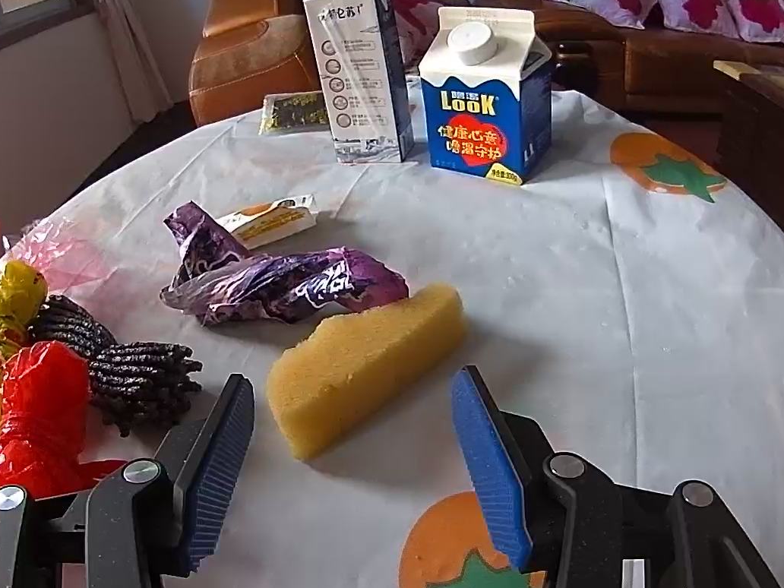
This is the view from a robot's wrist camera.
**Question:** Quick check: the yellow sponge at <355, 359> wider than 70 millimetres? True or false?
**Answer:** False.

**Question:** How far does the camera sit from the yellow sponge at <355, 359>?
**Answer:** I'd estimate 0.164 metres.

